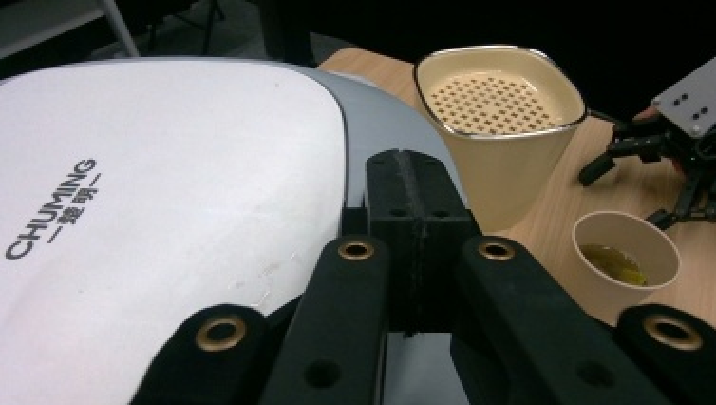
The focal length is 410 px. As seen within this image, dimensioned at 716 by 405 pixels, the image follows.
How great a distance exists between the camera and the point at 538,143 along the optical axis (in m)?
0.329

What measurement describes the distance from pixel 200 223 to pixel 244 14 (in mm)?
2310

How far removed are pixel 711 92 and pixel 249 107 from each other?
1.274ft

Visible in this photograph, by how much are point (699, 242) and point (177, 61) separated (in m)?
0.482

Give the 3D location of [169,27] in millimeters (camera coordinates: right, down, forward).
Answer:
(-947, -883, 2094)

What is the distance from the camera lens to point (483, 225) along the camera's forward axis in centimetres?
41.0

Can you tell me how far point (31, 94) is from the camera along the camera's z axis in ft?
0.536

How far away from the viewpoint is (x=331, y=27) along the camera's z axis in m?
1.378

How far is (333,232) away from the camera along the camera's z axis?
4.22 inches

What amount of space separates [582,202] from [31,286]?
46.3 cm

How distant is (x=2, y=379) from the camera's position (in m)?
0.095

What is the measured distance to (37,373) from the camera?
96 millimetres

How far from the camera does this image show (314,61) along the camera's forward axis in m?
1.663

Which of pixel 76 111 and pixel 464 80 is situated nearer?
pixel 76 111

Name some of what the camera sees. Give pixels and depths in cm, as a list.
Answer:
- bin lid (160,227): 11.9 cm

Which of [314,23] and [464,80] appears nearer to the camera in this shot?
[464,80]

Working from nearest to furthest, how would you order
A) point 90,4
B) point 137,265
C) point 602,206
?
1. point 137,265
2. point 602,206
3. point 90,4

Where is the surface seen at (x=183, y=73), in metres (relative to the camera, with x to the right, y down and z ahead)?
(-0.071, -0.053, 0.170)
